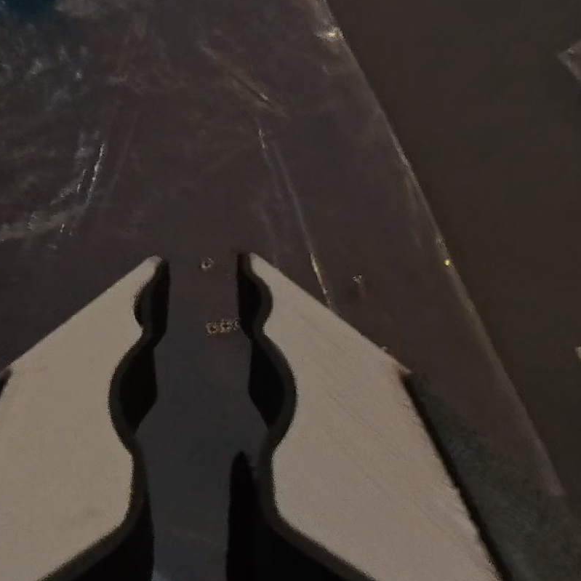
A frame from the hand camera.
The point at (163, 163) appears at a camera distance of 18.7 cm.
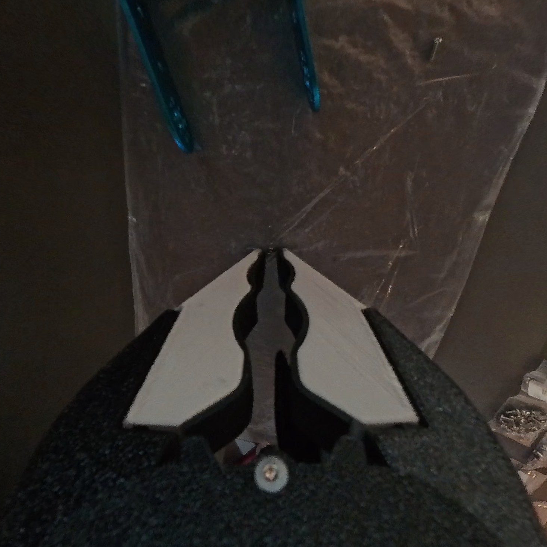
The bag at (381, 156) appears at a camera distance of 13.9 cm.
